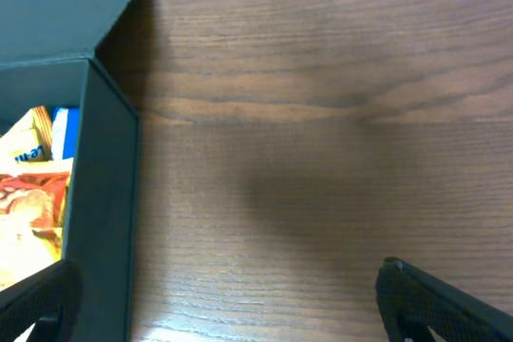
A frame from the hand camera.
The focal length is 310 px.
From the end effector fingertips to the yellow snack packet at [11, 234] it is 13.5 cm.
Relative to my fingers, the box at [11, 62] is on my left.
In the camera picture, the vertical way to aim at the box at [11, 62] is up.
